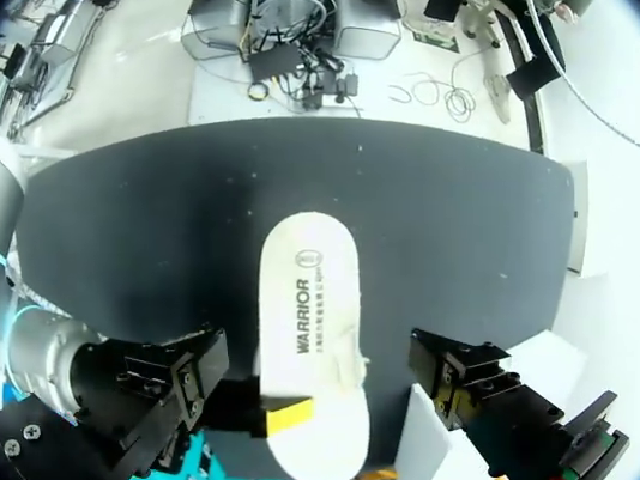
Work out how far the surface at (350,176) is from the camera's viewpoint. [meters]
0.280 m

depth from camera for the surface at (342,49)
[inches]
31.1 in

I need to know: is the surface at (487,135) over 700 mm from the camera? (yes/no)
Yes

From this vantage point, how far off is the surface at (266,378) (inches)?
6.0 in

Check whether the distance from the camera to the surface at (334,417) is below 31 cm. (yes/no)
Yes

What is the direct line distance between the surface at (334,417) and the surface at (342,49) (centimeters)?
109.1 cm

